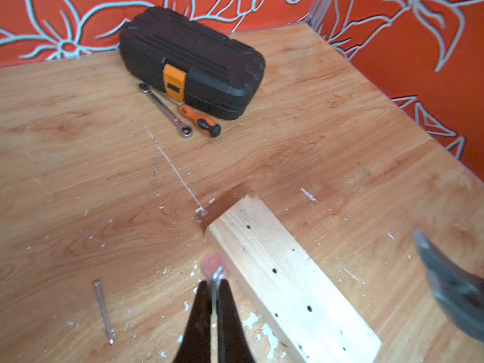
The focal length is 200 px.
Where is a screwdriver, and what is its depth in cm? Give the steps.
Pixel: (200, 121)
Endpoints: (181, 105), (219, 135)
Size in pixels = sqrt((219 - 181)**2 + (135 - 105)**2) = 48 px
True size ~ 8.4 cm
Depth = focal length * true size / size in pixels = 200 * 8.4 / 48 = 35.0 cm
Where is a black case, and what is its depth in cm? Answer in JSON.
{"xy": [204, 56], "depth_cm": 34.1}
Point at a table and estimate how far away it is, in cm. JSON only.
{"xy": [47, 158], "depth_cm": 28.6}
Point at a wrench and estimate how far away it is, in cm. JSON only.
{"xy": [167, 109], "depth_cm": 35.6}
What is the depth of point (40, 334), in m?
0.20
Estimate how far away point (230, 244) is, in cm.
23.2
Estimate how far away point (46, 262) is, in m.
0.23
